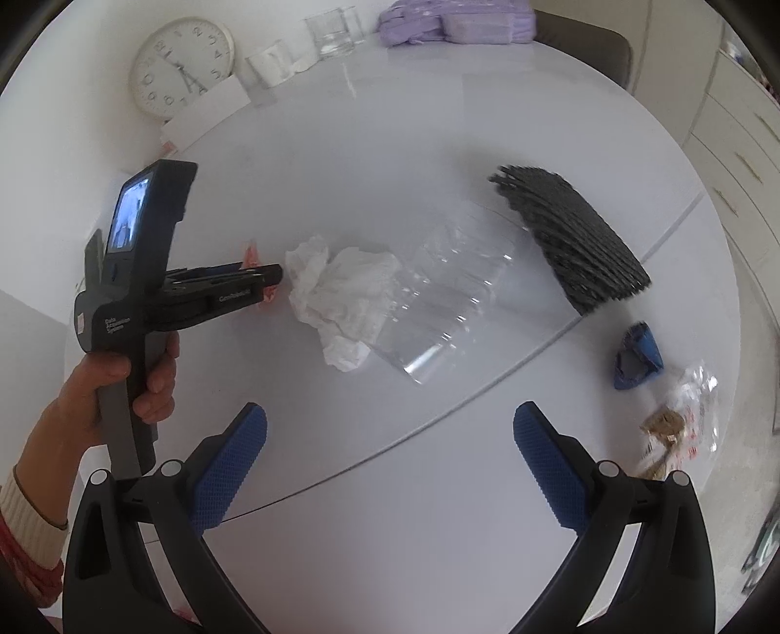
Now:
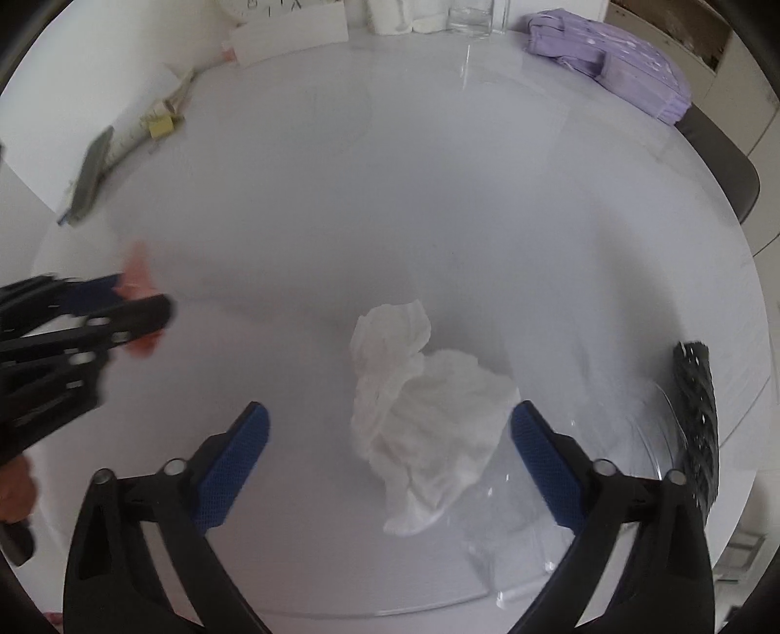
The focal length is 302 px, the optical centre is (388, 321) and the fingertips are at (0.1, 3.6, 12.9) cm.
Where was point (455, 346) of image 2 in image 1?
[348, 246]
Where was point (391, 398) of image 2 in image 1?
[312, 286]
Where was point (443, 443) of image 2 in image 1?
[346, 295]
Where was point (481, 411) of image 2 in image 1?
[366, 272]
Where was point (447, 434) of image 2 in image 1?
[347, 289]
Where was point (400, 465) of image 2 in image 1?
[330, 322]
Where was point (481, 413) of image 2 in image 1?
[363, 271]
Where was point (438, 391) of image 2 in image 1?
[338, 271]
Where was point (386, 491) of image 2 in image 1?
[319, 333]
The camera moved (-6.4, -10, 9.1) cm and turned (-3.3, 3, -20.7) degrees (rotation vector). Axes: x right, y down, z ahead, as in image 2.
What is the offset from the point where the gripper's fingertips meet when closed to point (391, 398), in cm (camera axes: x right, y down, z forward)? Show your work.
Same point in image 1: (312, 286)
Lens distortion: small
With the camera's turn undone = (312, 286) rotated by (3.3, -3, 20.7) degrees = (315, 240)
Parallax in y = 240 - 398 = -158 px
Pixels from centre = 240 - 321 = -81 px
Depth = (focal length × move down - pixels from centre × move ahead) / parallax = (302 × (-10) - (-81) × 9.1) / (-158) = (-3020 - (-737.1)) / (-158) = -2282.9 / (-158) = 14.4 cm
Right of the camera = (x - centre x) × depth / focal length = (391 - 388) × 14.4 / 302 = 0.1 cm
Down from the camera = (y - centre y) × depth / focal length = (398 - 321) × 14.4 / 302 = 3.7 cm
Offset = (right, down, depth) - fingertips = (0.1, 3.7, 14.4) - (0.1, 3.6, 12.9) = (0.0, 0.1, 1.5) cm
Would the fingertips close on that exact spot? maybe
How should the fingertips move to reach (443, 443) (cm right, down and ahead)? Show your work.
Same point in image 1: (346, 295)
Lens distortion: small
With the camera's turn undone = (346, 295) rotated by (3.3, -3, 20.7) degrees = (345, 261)
Parallax in y = 261 - 443 = -182 px
Pixels from centre = 261 - 321 = -60 px
Depth = (focal length × move down - pixels from centre × move ahead) / parallax = (302 × (-10) - (-60) × 9.1) / (-182) = (-3020 - (-546)) / (-182) = -2474 / (-182) = 13.6 cm
Right of the camera ≈ 2.6 cm
Down from the camera ≈ 5.9 cm
Offset = (right, down, depth) - fingertips = (2.6, 5.9, 13.6) - (0.1, 3.6, 12.9) = (2.5, 2.3, 0.7) cm
Would the fingertips close on that exact spot? no
